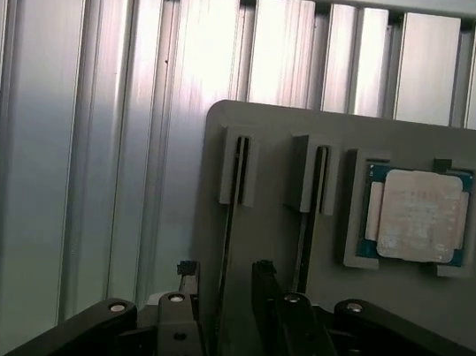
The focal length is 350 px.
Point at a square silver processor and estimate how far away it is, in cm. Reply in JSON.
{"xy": [421, 223], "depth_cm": 16.4}
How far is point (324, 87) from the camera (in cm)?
18.2
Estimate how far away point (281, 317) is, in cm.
9.6
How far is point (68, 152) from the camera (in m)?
0.18
